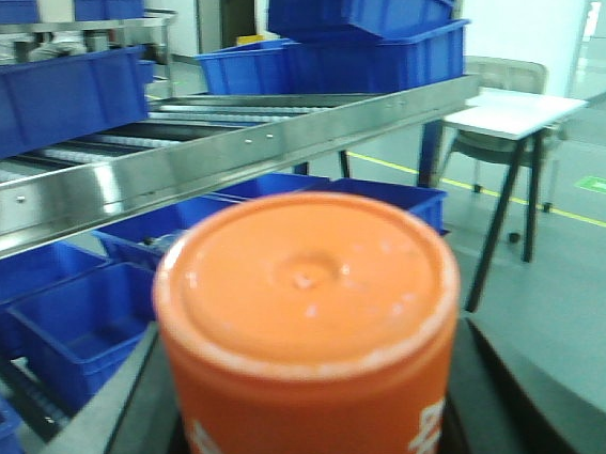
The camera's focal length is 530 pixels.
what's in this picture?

A blurry orange round object is up close between dark gripper fingers, with blue bins, a metal roller conveyor, a white table and a chair behind it.

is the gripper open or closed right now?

It looks closed around the orange round object.

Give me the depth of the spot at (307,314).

approximately 7.4 cm

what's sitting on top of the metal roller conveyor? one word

Bins

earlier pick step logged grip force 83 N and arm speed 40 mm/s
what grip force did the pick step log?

83 N

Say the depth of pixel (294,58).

approximately 141.7 cm

